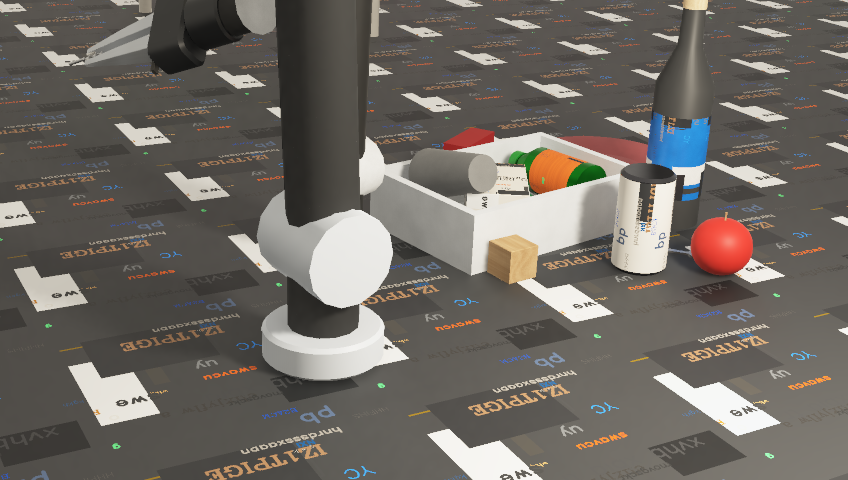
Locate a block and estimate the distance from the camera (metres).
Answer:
[512,259], 1.381 metres

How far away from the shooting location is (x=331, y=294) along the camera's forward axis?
1.130 metres

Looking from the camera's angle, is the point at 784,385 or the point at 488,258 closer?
the point at 784,385

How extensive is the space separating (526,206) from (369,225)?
0.352 m

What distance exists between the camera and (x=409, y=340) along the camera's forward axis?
1249mm

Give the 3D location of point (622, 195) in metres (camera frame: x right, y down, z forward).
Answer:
(0.233, -0.052, 1.409)

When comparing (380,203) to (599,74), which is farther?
(599,74)

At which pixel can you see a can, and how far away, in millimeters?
(643,218), 1399 millimeters

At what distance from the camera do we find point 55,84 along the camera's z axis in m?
2.109

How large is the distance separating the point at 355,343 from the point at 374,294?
19.4cm

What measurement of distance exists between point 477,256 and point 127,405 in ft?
1.547

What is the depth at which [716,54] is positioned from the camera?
2.538m

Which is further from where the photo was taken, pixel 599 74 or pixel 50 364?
pixel 599 74

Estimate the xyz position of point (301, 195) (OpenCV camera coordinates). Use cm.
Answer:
(-11.4, -4.1, 111.5)

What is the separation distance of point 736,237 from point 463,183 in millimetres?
328

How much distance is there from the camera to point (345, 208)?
1125 mm

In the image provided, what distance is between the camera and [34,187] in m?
1.625

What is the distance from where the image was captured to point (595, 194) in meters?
1.508

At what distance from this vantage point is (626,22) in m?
2.810
